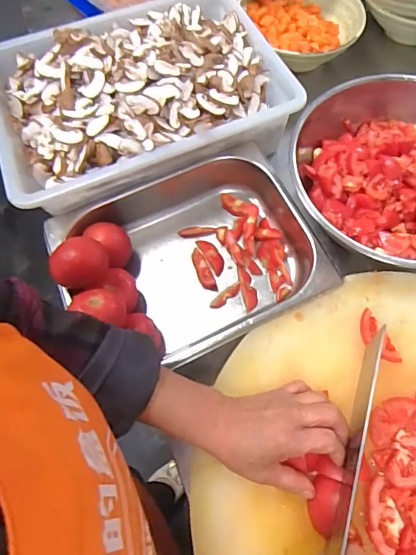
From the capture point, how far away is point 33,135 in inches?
25.76

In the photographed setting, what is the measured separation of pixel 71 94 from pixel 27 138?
9.6 centimetres

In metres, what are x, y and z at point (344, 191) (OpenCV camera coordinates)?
(0.193, -0.124, 0.582)

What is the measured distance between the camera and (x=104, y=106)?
1.963 feet

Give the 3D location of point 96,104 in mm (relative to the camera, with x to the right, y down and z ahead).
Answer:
(-148, -243, 606)

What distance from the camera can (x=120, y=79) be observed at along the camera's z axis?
60.3 cm

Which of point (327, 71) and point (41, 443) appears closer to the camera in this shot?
point (41, 443)

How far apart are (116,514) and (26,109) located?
0.592 meters

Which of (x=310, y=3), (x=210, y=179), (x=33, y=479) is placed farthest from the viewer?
(x=310, y=3)

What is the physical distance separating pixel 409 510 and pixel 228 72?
1.957ft

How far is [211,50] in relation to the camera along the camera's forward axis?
2.170 ft

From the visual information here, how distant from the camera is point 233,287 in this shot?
2.047 feet

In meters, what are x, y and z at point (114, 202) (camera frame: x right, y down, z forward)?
(-0.131, -0.116, 0.656)

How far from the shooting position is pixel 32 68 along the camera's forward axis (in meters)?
0.658

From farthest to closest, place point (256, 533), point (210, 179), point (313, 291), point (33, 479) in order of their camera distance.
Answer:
point (210, 179) → point (313, 291) → point (256, 533) → point (33, 479)

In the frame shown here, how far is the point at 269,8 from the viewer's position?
0.779 meters

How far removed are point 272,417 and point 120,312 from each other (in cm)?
22.6

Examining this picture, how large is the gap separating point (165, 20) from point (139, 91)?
0.644ft

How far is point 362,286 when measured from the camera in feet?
1.767

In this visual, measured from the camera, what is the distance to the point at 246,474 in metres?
0.430

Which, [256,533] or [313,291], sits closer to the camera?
[256,533]

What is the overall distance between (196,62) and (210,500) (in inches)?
22.43

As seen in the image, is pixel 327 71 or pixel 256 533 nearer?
pixel 256 533
